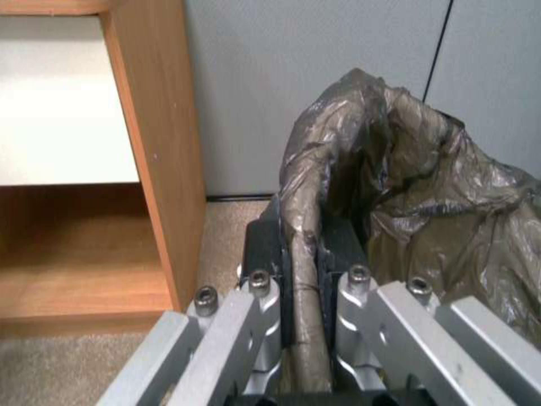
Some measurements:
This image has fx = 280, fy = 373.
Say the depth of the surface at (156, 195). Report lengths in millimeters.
About 363 mm
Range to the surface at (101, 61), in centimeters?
About 23.5 cm
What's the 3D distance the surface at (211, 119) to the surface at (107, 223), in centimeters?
About 28.9 cm
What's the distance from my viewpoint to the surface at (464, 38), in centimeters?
About 57.1 cm
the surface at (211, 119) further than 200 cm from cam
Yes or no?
No
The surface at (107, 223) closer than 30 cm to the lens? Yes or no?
No
